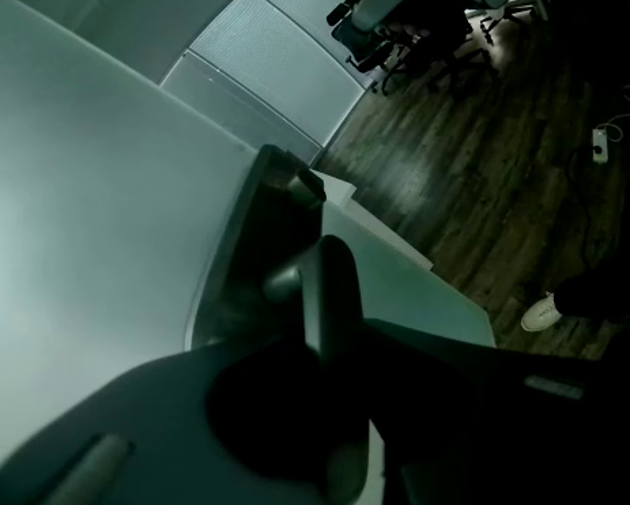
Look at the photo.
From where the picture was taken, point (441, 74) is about 1.2 meters away.
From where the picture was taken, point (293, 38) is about 1.7 meters away.
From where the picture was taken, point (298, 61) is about 1.9 meters away.
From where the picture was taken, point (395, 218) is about 1.3 meters away.
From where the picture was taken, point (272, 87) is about 2.0 meters away.
